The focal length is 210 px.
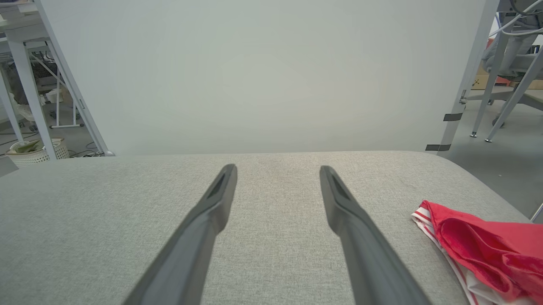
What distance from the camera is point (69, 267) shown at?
0.770 feet

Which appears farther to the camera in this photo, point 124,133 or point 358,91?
point 124,133

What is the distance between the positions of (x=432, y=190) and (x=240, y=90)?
0.518 meters

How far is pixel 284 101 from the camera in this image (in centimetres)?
61.5

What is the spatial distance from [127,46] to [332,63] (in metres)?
0.606

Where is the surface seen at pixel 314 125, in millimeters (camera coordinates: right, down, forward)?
(132, -80, 635)

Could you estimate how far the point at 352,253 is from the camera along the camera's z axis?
0.225 feet

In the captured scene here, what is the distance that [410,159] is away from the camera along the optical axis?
42.1cm

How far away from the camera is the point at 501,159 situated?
1181mm

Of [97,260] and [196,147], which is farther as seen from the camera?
[196,147]

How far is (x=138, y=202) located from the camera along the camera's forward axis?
1.089ft

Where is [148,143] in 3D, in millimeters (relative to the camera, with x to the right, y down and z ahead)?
(-465, -31, 782)

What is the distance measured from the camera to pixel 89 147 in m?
1.568

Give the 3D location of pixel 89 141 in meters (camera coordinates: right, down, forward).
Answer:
(-1.499, -0.085, 1.669)

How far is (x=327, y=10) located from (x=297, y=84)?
186 millimetres

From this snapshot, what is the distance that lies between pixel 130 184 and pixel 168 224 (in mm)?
156

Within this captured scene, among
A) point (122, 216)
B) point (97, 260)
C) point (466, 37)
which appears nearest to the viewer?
point (97, 260)

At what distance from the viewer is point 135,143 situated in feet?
2.606

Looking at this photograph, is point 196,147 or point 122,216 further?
point 196,147

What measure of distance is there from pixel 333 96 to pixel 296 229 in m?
0.433

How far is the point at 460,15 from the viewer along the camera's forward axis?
1.454 ft

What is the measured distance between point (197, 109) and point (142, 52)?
22.9cm

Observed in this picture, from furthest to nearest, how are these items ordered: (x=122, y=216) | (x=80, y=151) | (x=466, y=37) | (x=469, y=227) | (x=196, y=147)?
(x=80, y=151) > (x=196, y=147) > (x=466, y=37) > (x=122, y=216) > (x=469, y=227)
